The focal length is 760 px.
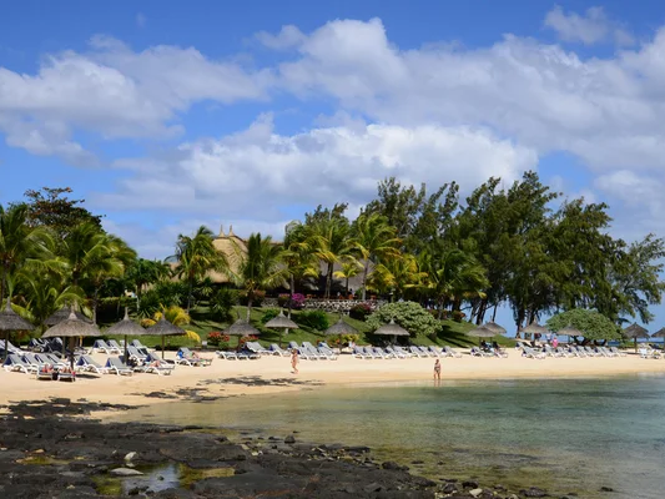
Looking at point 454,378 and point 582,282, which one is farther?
point 582,282

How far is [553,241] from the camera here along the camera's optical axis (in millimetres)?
55132

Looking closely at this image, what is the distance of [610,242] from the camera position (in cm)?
5650

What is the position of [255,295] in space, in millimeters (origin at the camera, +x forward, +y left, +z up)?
(46610, 4712, -2777)

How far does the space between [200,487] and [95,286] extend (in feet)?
92.9

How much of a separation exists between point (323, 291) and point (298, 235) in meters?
6.36

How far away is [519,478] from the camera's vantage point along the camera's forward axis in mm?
12384

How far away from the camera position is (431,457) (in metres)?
14.0

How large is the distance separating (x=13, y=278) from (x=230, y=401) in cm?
1366

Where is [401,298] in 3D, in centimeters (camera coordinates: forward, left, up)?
(5087, -458, -329)

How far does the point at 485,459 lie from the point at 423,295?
41.2 metres

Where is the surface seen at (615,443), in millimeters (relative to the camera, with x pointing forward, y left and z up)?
(16360, -6106, -4183)

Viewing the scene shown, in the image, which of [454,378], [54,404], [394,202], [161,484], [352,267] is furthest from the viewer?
[394,202]

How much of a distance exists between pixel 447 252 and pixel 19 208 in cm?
2841

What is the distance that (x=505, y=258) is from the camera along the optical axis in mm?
54781

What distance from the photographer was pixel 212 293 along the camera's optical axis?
43.6 m

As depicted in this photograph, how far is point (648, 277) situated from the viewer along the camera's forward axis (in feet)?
195

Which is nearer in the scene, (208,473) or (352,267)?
(208,473)

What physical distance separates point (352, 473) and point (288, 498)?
1.85 metres

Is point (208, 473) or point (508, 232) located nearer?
point (208, 473)

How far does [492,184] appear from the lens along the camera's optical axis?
196ft

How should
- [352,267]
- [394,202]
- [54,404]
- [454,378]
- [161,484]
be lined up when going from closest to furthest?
[161,484]
[54,404]
[454,378]
[352,267]
[394,202]

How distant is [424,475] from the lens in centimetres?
1229
